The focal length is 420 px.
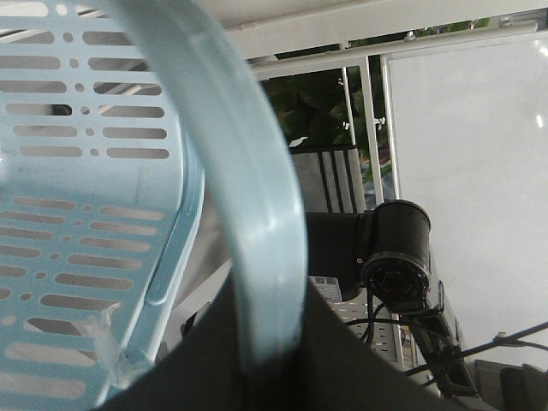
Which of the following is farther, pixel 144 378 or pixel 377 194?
pixel 377 194

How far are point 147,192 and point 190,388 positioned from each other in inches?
10.46

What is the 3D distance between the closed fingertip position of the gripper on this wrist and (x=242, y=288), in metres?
0.048

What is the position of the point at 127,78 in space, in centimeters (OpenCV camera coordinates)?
(-9.2, -7.3, 28.6)

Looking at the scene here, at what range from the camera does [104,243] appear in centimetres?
30.5

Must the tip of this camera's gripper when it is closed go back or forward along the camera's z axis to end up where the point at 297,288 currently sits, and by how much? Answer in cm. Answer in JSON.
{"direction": "back", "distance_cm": 4.2}

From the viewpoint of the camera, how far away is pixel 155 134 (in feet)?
0.974

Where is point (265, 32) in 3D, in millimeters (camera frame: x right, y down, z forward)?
(7, -470, 1296)

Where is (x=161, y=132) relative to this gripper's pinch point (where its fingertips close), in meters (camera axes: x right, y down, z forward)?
(-0.072, -0.068, 0.178)

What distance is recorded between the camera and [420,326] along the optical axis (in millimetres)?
444

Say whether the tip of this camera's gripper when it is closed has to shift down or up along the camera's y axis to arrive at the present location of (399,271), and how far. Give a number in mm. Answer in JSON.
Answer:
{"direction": "down", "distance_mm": 46}

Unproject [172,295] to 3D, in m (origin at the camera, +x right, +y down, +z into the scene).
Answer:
(-0.057, 0.069, 0.269)

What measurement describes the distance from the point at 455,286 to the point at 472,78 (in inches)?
23.31

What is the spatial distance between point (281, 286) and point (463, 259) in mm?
1235

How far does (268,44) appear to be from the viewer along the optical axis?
131.1 cm

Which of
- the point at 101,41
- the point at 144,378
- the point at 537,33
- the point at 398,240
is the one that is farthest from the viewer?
the point at 537,33

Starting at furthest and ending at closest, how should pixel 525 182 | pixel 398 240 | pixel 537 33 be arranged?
pixel 525 182, pixel 537 33, pixel 398 240

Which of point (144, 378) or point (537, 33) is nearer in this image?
point (144, 378)

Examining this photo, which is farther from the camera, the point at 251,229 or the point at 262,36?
the point at 262,36

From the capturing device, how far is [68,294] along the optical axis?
0.267 m

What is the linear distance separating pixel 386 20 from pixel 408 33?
7.0 cm

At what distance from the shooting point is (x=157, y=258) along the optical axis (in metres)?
0.291

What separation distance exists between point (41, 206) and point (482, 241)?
1.101m

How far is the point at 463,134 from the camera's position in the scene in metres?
1.019

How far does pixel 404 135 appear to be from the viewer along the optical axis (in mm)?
1072

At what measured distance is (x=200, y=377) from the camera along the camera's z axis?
0.218ft

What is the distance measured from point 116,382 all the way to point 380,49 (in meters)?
0.924
